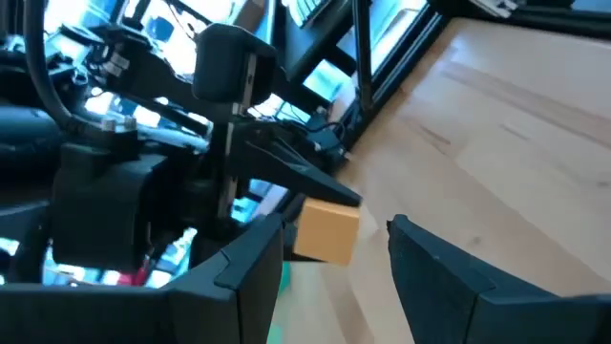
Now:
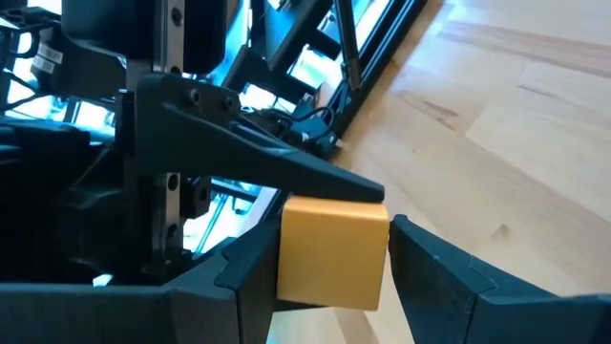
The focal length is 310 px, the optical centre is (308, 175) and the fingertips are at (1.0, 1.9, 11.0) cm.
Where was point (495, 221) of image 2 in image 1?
[469, 233]
